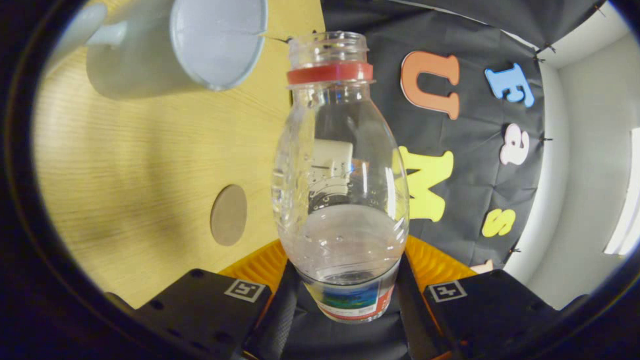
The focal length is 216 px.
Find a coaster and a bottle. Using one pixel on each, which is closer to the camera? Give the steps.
Coaster: pixel (229, 214), depth ≈ 33.5 cm
Bottle: pixel (342, 194), depth ≈ 8.0 cm
Comparison: 8.0 < 33.5
Closer to the camera: bottle
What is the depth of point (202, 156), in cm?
26.2
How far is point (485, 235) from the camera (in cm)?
92.8
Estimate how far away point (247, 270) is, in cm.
8.7
